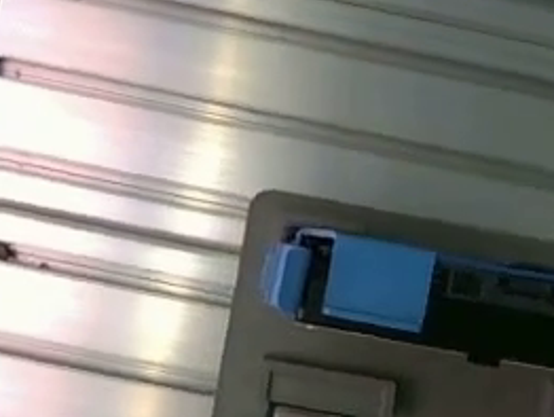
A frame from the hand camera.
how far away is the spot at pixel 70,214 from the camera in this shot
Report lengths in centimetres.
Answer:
38.0 centimetres
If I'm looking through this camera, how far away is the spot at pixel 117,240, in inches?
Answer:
14.9 inches
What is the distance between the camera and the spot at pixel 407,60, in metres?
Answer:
0.378 metres
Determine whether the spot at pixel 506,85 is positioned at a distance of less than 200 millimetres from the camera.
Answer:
No
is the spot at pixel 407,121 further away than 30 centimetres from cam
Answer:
Yes
